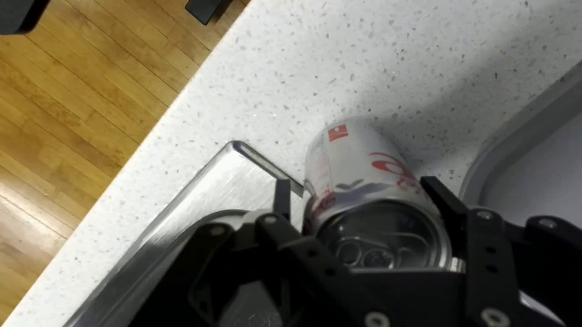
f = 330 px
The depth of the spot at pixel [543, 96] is 19.7 centimeters.
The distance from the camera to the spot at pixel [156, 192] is 23.4 centimeters.
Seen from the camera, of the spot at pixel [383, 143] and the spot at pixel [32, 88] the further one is the spot at pixel [32, 88].
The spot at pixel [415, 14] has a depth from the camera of 18.8 centimeters.
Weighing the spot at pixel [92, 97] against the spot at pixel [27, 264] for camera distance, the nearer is the spot at pixel [92, 97].
